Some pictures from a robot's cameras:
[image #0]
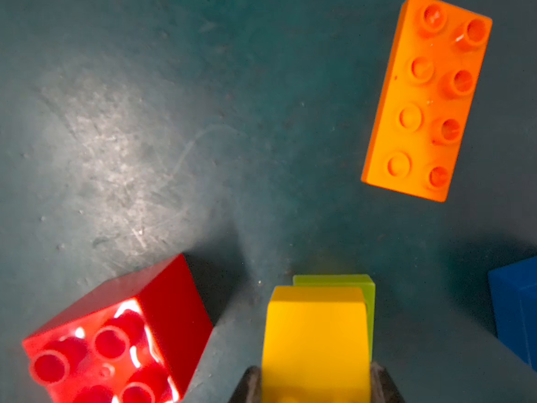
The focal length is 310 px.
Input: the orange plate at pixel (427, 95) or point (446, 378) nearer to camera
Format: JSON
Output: {"answer": "orange plate at pixel (427, 95)"}
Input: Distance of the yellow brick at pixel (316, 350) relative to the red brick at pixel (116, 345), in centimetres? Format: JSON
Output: {"answer_cm": 5.5}
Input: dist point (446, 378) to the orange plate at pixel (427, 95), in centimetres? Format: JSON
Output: {"answer_cm": 11.6}
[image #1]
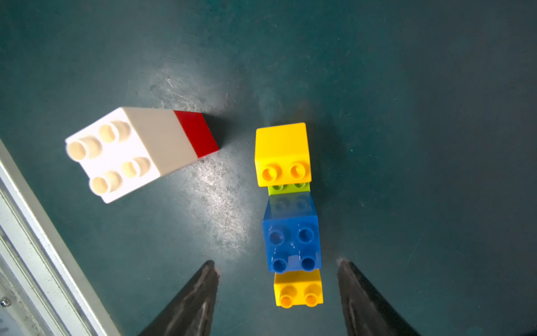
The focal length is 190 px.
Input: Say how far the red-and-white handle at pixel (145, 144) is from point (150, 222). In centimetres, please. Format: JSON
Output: {"answer_cm": 12.6}
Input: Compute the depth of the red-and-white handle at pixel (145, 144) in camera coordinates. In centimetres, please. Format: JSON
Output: {"answer_cm": 8.3}
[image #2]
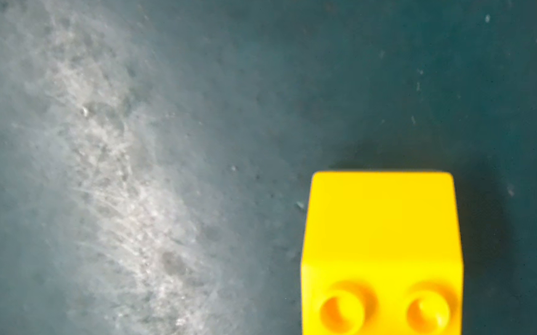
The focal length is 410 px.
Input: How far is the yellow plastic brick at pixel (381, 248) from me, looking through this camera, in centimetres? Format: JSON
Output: {"answer_cm": 8.8}
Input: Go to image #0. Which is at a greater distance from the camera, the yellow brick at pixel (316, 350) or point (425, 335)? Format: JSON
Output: {"answer": "point (425, 335)"}
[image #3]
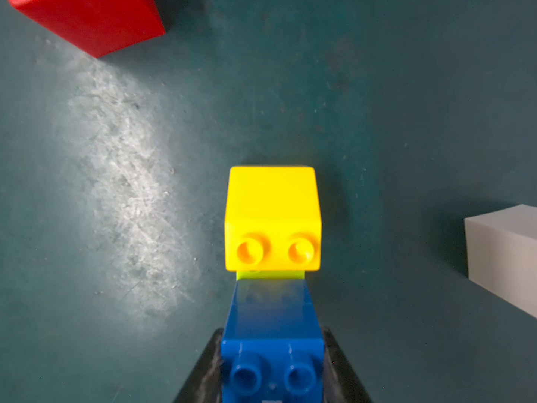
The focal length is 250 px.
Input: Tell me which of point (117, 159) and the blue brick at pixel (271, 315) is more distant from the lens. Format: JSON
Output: {"answer": "point (117, 159)"}
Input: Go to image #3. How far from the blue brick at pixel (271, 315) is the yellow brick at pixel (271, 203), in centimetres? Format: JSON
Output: {"answer_cm": 3.7}
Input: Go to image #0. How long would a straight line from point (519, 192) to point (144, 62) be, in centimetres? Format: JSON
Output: {"answer_cm": 16.0}
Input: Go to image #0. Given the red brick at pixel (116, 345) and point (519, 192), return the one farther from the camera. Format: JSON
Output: {"answer": "point (519, 192)"}
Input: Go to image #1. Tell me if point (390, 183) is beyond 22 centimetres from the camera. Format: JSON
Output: {"answer": false}
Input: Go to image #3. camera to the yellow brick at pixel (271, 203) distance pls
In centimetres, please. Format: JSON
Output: {"answer_cm": 9.4}
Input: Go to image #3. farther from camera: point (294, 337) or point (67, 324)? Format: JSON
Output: {"answer": "point (67, 324)"}
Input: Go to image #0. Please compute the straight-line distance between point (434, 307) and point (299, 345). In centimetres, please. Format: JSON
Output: {"answer_cm": 7.4}
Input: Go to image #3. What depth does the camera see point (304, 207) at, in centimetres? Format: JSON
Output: {"answer_cm": 9.4}
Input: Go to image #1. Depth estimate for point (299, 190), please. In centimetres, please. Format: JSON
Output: {"answer_cm": 13.5}
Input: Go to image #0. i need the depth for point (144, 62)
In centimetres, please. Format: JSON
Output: {"answer_cm": 12.0}
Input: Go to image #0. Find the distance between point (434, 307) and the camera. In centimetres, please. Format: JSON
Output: {"answer_cm": 12.9}
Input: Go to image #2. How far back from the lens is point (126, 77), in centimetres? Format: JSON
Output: {"answer_cm": 12.8}
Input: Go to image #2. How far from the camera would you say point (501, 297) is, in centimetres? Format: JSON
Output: {"answer_cm": 11.1}
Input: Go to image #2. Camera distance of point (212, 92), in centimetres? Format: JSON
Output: {"answer_cm": 12.5}
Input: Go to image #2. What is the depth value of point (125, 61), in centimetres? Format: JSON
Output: {"answer_cm": 12.8}
